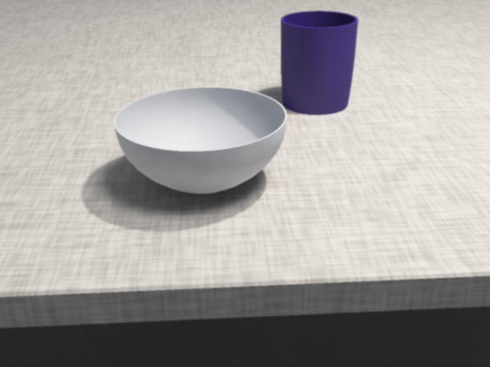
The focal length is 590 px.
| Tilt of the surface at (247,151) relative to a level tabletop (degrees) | 86 |
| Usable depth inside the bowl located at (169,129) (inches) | 2 |
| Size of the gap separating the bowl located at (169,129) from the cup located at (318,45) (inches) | 4 |
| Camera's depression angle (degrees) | 28 |
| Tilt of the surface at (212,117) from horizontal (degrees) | 61 |
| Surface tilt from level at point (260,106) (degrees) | 81 |
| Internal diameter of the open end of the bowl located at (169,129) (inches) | 5 |
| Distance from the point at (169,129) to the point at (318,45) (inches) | 7 |
